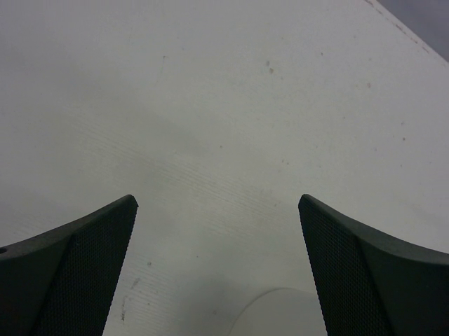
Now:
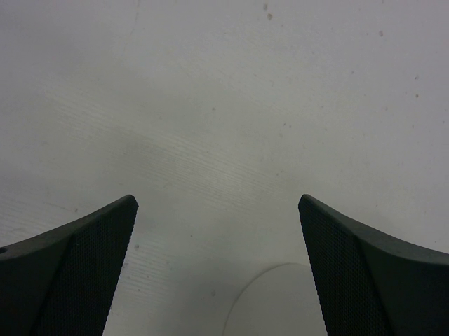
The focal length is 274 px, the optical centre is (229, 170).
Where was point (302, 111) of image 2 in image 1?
[299, 150]
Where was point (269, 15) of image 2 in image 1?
[271, 69]
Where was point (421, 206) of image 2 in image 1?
[412, 240]
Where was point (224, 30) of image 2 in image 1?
[232, 81]
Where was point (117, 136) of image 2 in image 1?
[139, 166]
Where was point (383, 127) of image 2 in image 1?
[373, 166]
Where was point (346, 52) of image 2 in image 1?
[338, 101]
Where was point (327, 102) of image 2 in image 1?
[321, 143]
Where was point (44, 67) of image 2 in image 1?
[85, 109]
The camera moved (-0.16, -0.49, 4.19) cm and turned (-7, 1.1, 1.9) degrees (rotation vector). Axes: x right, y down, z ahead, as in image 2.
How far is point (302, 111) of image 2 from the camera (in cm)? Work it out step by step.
Same point in image 1: (299, 150)
Lens distortion: small
With the camera's turn undone = (299, 150) rotated by (7, -1.1, -1.9) degrees = (293, 114)
Parallax in x = 293 - 302 = -9 px, too small to triangulate
Depth by eye: about 32.3 cm
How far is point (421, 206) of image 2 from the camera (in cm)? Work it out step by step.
Same point in image 1: (412, 240)
Lens distortion: small
With the camera's turn undone = (412, 240) rotated by (7, -1.1, -1.9) degrees = (402, 199)
Parallax in x = 402 - 421 = -19 px
Pixels from centre = 402 - 229 = 173 px
Depth = (focal length * move right - pixels from centre * move ahead) / parallax = (274 * (-0.16) - 173 * 4.19) / (-19) = (-43.84 - 724.87) / (-19) = -768.71 / (-19) = 40.5 cm
